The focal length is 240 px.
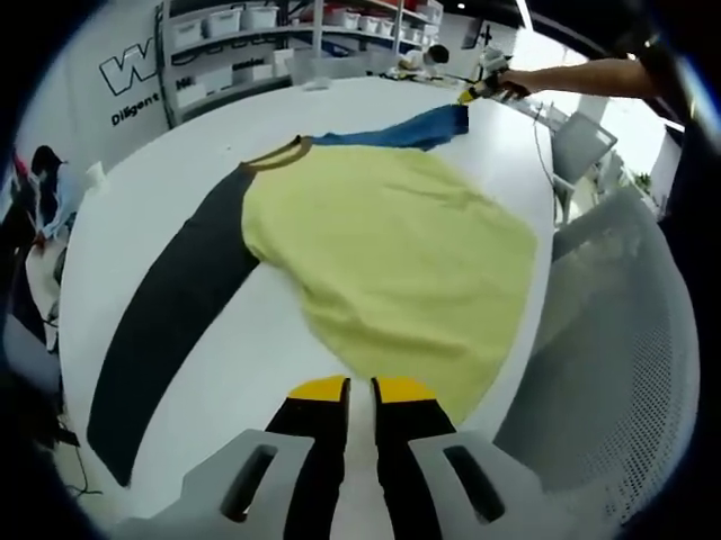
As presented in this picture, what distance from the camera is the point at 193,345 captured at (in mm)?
159

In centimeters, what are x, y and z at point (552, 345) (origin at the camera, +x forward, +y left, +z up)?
(17.7, -18.8, -7.7)

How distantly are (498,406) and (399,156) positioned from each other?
1.233ft

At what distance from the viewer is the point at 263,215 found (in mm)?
252

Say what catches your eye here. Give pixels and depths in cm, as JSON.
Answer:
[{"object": "white table", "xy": [231, 371], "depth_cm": 15.3}, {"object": "yellow shirt", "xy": [394, 259], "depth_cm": 23.0}, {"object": "blue sleeve", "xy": [404, 129], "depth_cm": 45.6}]

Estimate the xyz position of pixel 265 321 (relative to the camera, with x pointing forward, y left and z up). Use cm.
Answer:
(18.2, 8.2, -4.3)

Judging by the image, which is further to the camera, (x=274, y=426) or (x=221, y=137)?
(x=221, y=137)

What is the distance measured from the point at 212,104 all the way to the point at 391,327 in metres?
2.672

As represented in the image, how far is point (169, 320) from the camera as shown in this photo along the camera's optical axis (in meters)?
0.167

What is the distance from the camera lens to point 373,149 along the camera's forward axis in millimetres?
379

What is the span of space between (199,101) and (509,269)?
7.357 ft

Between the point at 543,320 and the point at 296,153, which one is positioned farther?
the point at 296,153

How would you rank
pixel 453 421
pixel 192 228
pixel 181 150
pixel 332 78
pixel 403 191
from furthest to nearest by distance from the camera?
pixel 332 78 > pixel 181 150 > pixel 403 191 > pixel 192 228 > pixel 453 421

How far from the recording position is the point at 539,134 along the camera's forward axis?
801 mm

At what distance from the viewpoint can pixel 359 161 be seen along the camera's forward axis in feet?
1.146

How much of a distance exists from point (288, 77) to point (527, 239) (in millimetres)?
2505

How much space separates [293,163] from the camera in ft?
1.103

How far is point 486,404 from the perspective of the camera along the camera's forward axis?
150 millimetres
